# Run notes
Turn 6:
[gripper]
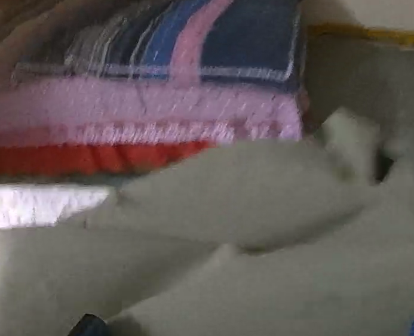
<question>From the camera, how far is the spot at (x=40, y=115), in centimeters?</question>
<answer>about 119.7cm</answer>
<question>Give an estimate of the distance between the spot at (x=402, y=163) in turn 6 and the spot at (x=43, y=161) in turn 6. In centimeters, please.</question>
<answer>about 141.3cm</answer>
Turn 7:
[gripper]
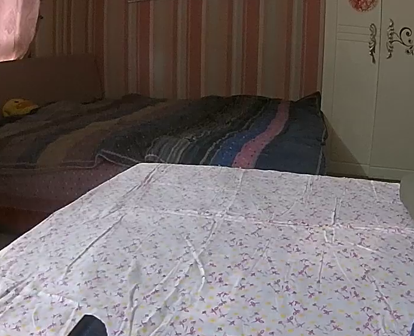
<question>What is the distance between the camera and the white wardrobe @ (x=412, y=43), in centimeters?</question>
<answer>about 222.7cm</answer>
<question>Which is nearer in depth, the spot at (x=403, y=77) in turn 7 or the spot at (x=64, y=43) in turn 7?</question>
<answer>the spot at (x=403, y=77) in turn 7</answer>
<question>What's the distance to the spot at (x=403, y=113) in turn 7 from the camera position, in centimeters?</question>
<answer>about 237.5cm</answer>
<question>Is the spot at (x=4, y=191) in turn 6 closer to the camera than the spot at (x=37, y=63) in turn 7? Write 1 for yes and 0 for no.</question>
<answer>1</answer>
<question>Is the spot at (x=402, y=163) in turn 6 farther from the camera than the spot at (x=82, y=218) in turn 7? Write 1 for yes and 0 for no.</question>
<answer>0</answer>
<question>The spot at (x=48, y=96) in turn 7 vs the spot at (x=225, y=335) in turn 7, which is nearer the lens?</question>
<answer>the spot at (x=225, y=335) in turn 7</answer>
